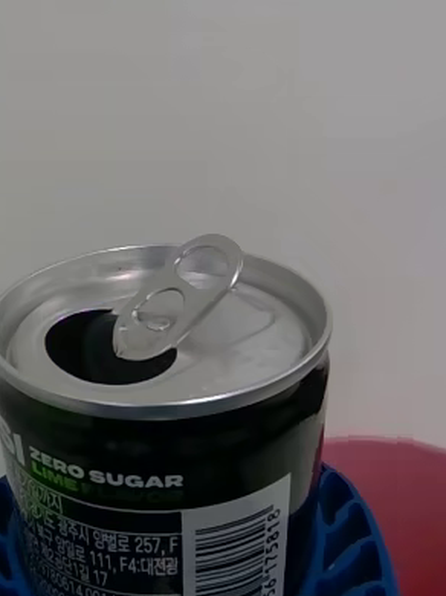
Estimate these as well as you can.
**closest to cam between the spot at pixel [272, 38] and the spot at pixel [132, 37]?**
Going with the spot at pixel [132, 37].

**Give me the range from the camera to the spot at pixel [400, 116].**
Approximately 342 mm.

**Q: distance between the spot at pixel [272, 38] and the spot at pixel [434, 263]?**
Roughly 206 mm.

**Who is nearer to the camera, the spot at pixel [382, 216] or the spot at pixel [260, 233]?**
Pretty sure it's the spot at pixel [260, 233].

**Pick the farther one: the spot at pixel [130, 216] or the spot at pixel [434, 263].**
It would be the spot at pixel [434, 263].

